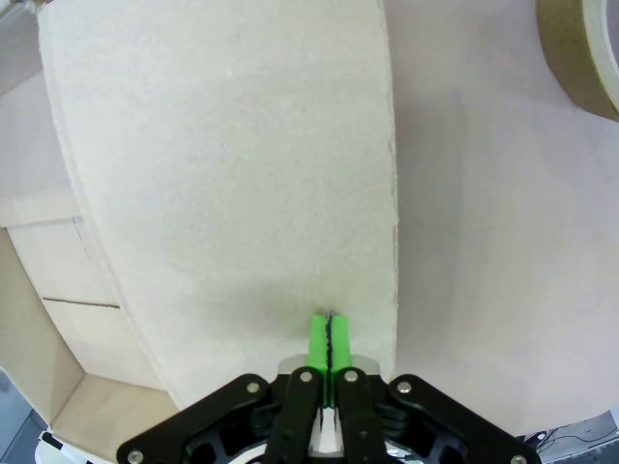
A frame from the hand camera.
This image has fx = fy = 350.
At what distance from the camera does the spot at pixel <603, 290> appear? Answer in a sentence. Answer: The depth of the spot at pixel <603, 290> is 19.7 cm.
For this image, is the camera closer to the spot at pixel <277, 158> or not, when compared with the spot at pixel <133, 266>? Yes or no? Answer: Yes.
The spot at pixel <550, 387> from the spot at pixel <133, 266>, distance? Answer in a sentence. Answer: distance from the spot at pixel <550, 387> to the spot at pixel <133, 266> is roughly 34.8 cm
What's the distance from my viewpoint to the spot at pixel <227, 423>? Answer in a sentence. Answer: From the lens, the spot at pixel <227, 423> is about 9.0 cm away.
What's the camera's distance to the spot at pixel <63, 307>? Answer in a sentence. Answer: The spot at pixel <63, 307> sits 33.1 cm from the camera.
Calculate the distance from the spot at pixel <277, 158> to the spot at pixel <603, 290>. Reply in plain English. Answer: Straight-line distance, the spot at pixel <277, 158> to the spot at pixel <603, 290>: 26.2 cm.
